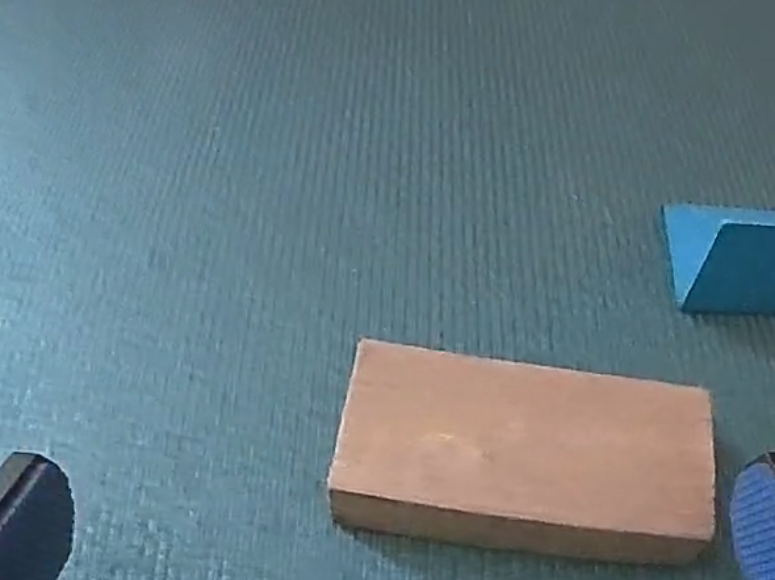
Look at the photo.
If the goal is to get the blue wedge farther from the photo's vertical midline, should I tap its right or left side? left
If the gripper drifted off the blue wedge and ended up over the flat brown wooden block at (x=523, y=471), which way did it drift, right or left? left
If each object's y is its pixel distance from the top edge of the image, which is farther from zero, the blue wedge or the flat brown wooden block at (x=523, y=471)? the flat brown wooden block
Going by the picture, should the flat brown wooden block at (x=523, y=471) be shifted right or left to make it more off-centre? right
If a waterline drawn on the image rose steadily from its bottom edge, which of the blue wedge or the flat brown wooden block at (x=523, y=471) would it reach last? the blue wedge
